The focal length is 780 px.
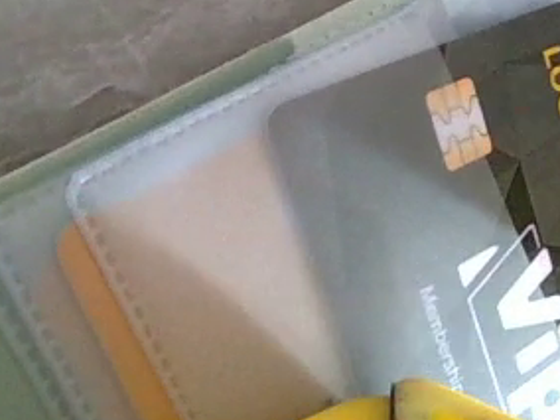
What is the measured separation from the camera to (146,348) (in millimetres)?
91

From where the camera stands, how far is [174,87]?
0.097 meters

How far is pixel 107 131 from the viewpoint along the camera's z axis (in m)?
0.093

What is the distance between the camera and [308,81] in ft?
0.319

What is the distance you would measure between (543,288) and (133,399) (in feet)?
0.184

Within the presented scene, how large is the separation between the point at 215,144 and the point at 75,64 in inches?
0.72

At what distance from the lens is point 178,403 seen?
9.3cm

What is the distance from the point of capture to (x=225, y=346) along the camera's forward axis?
0.094 meters

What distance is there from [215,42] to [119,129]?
1.7 centimetres

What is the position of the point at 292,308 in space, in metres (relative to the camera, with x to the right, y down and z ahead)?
(0.002, 0.012, 0.096)

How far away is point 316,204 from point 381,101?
0.016 m

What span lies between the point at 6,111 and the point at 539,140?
0.223ft

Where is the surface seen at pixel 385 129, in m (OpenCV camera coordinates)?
(0.013, -0.010, 0.098)

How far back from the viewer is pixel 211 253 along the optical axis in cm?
9.3

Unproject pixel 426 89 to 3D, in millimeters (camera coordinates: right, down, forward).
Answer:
(20, -16, 103)

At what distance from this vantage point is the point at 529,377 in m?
0.106

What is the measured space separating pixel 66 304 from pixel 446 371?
0.047 metres

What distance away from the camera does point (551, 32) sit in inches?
4.38
